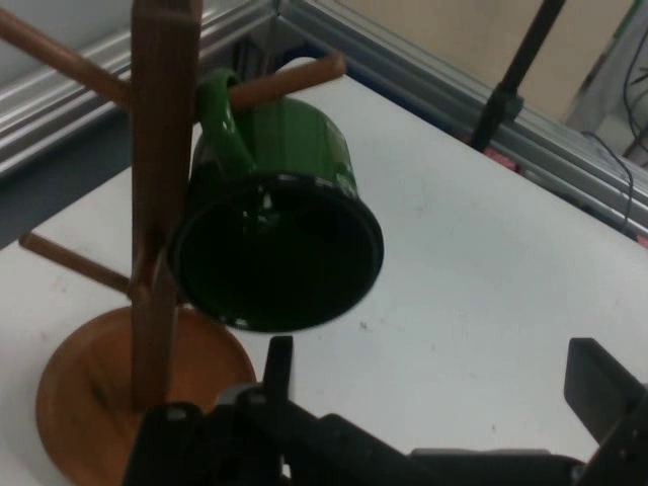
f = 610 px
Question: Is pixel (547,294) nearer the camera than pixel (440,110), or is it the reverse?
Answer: pixel (547,294)

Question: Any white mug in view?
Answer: no

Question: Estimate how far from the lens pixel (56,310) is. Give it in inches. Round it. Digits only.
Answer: 19

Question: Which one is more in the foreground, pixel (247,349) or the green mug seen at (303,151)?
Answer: green mug seen at (303,151)

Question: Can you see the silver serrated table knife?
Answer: no

